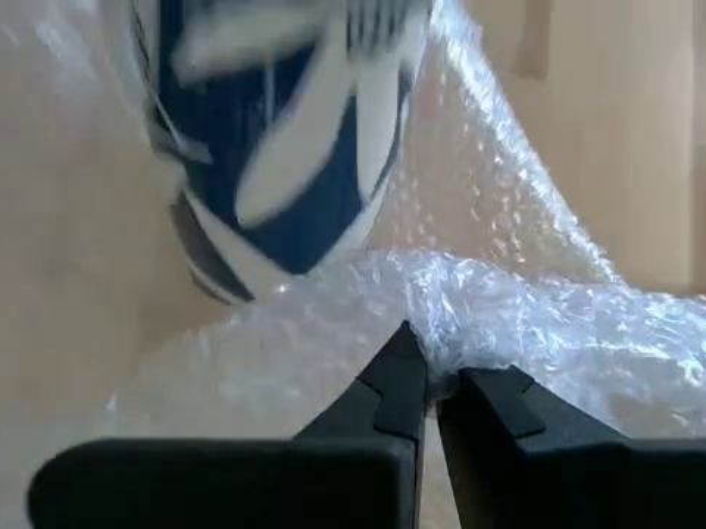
Query: Find the depth of the spot at <96, 351>. Answer in centimeters.
Result: 20.1 cm.
Query: In this picture, how far from the camera is the spot at <471, 99> (centimeters)?
Result: 22.3 cm.
Query: Can you tell if the spot at <675, 231> is more than 52 cm away from the camera?
Result: No.
Query: how far is it the spot at <471, 99> to the spot at <96, 351>
Answer in centimeters.
Result: 19.7 cm.
Query: How far from the camera would you say the spot at <203, 371> is (centimeters)?
Result: 20.2 cm.
Query: Where along the depth axis is the spot at <583, 184>, counting from the camera (centimeters)?
Result: 22.3 cm.
Query: Can you tell how far the spot at <561, 218> is from the camera (centimeters)?
Result: 22.1 cm.
Query: Please report the distance between the lens and the spot at <631, 278>. Answer in centimeters.
Result: 22.1 cm.
